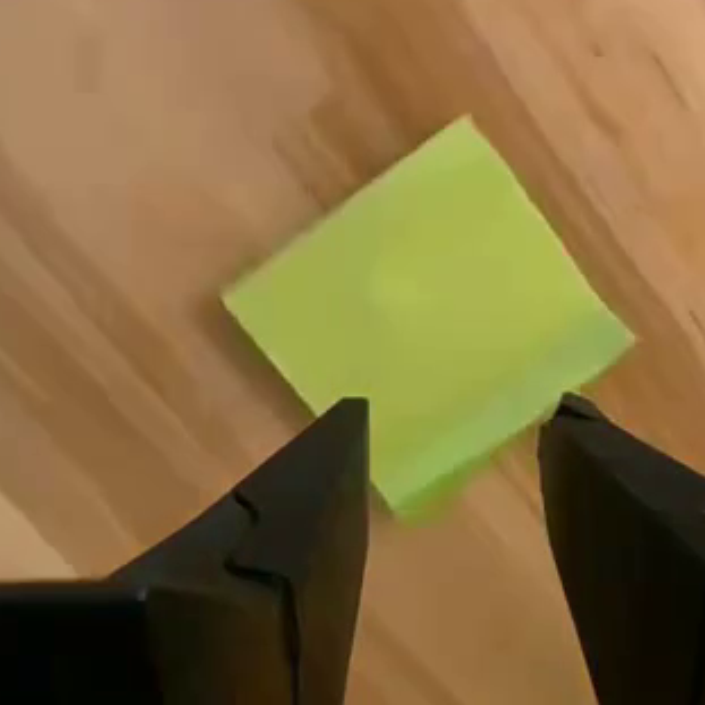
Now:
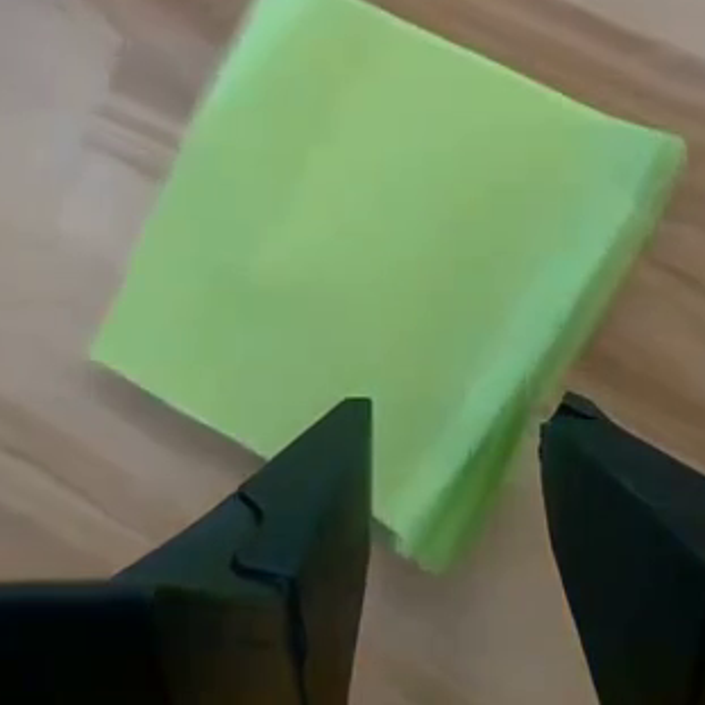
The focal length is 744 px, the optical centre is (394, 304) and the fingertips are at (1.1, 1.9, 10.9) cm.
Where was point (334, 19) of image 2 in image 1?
[488, 176]
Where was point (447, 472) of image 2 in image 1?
[450, 464]
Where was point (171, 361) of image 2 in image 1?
[281, 331]
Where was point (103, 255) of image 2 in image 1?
[250, 230]
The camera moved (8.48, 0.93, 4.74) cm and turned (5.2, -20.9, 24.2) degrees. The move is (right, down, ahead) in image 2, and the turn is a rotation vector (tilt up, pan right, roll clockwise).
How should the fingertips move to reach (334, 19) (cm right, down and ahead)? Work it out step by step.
In image 1: (488, 176)
Lens distortion: small
Without the rotation = (488, 176) rotated by (-5.2, 20.9, -24.2) degrees = (723, 143)
Disparity in x = 723 − 334 = 389 px
Pixels from centre = 723 − 394 = 329 px
Depth = (focal length × move right − pixels from centre × move ahead) ÷ disparity = (744 × 8.48 − 329 × 4.74) ÷ 389 = (6309.12 − 1559.46) ÷ 389 = 4749.66 ÷ 389 = 12.2 cm
Right of the camera = (x − centre x) × depth ÷ focal length = (334 − 394) × 12.2 ÷ 744 = -1.0 cm
Down from the camera = (y − centre y) × depth ÷ focal length = (19 − 304) × 12.2 ÷ 744 = -4.7 cm
From the fingertips = (right, down, depth) − fingertips = (-1.0, -4.7, 12.2) − (1.1, 1.9, 10.9) = (-2.1, -6.6, 1.3) cm
Is that point where the fingertips would close? no
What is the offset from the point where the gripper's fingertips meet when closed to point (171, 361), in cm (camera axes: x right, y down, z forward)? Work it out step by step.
In image 1: (281, 331)
Lens distortion: small
Without the rotation = (281, 331) rotated by (-5.2, 20.9, -24.2) degrees = (584, 386)
Disparity in x = 584 − 171 = 413 px
Pixels from centre = 584 − 394 = 190 px
Depth = (focal length × move right − pixels from centre × move ahead) ÷ disparity = (744 × 8.48 − 190 × 4.74) ÷ 413 = (6309.12 − 900.6) ÷ 413 = 5408.52 ÷ 413 = 13.1 cm
Right of the camera = (x − centre x) × depth ÷ focal length = (171 − 394) × 13.1 ÷ 744 = -3.9 cm
Down from the camera = (y − centre y) × depth ÷ focal length = (361 − 304) × 13.1 ÷ 744 = 1.0 cm
From the fingertips = (right, down, depth) − fingertips = (-3.9, 1.0, 13.1) − (1.1, 1.9, 10.9) = (-5.0, -0.9, 2.2) cm
Is that point where the fingertips would close? no
